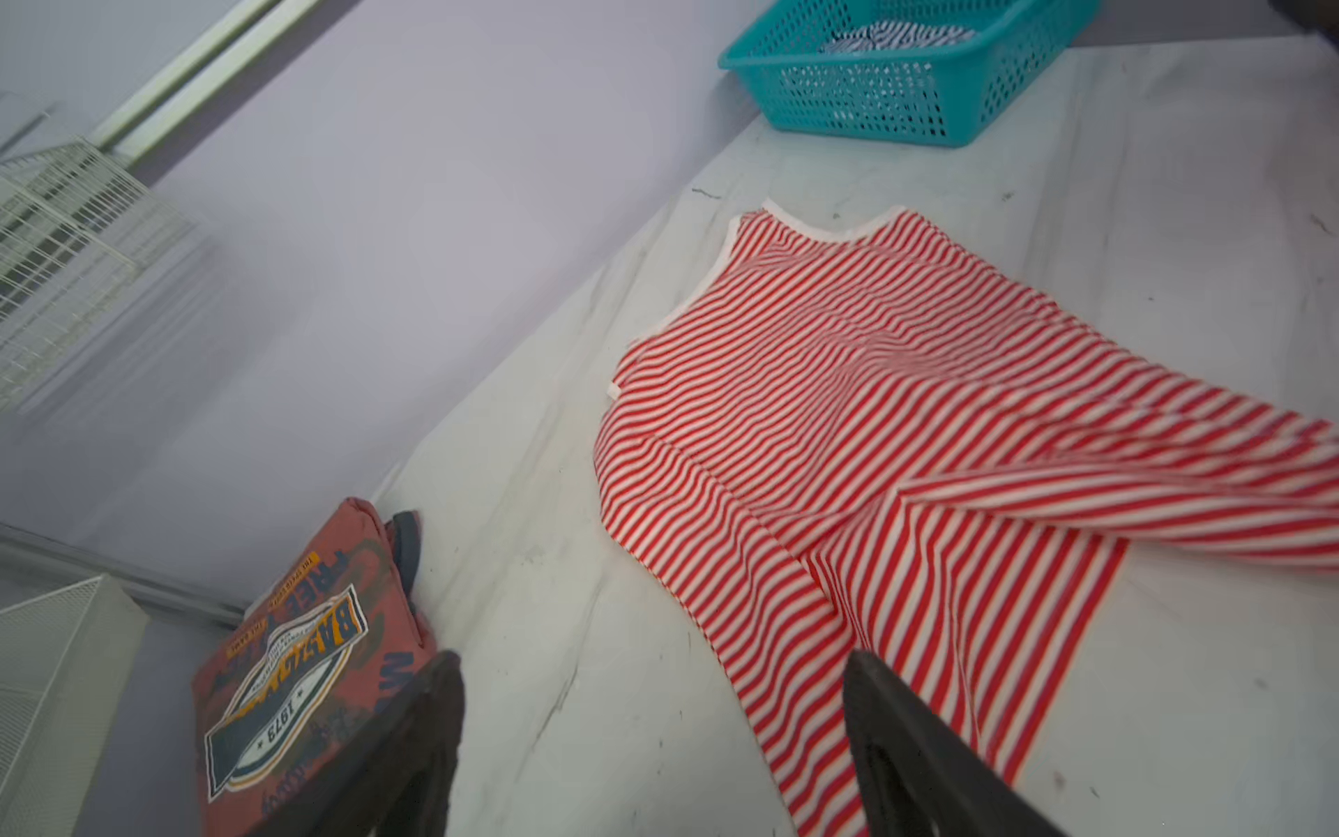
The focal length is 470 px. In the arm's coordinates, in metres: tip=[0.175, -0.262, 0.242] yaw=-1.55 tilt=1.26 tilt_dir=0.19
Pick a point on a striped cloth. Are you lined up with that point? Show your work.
Striped cloth: pixel (890, 457)
Going straight down, the gripper lands at: (860, 803)
Error right in the image ~ 0.073 m
Error up in the image ~ 0.173 m
Image right, in the arm's axes = (cos(yaw), sin(yaw)) = (cos(-1.55), sin(-1.55)) = (0.021, -1.000)
Image up, in the arm's axes = (-sin(yaw), cos(yaw)) = (1.000, 0.021)
Move = error right * image right + error up * image up = 0.073 * (0.021, -1.000) + 0.173 * (1.000, 0.021) = (0.175, -0.069) m
Target = tip + move = (0.175, -0.262) + (0.175, -0.069) = (0.350, -0.331) m
Length of the move = sqrt(0.175**2 + (-0.069)**2) = 0.188 m
Lined up (within 0.02 m)? 0.188 >= 0.02, so no
